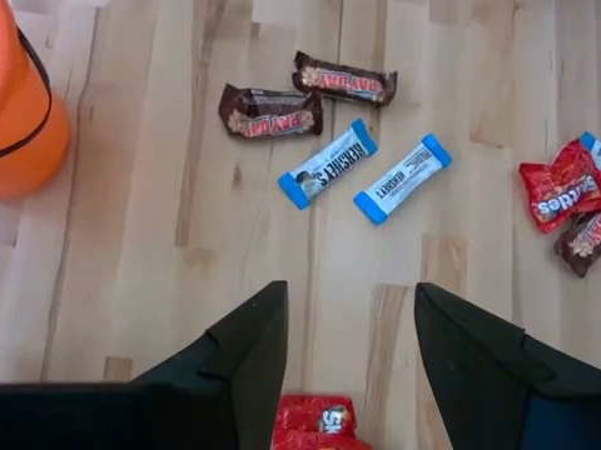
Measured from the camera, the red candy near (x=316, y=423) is 33.0 centimetres away.
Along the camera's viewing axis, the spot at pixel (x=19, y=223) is 35.4 centimetres out.
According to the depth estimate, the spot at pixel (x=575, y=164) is 35.9 centimetres from the camera.
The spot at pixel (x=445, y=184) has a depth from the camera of 37.5 centimetres.
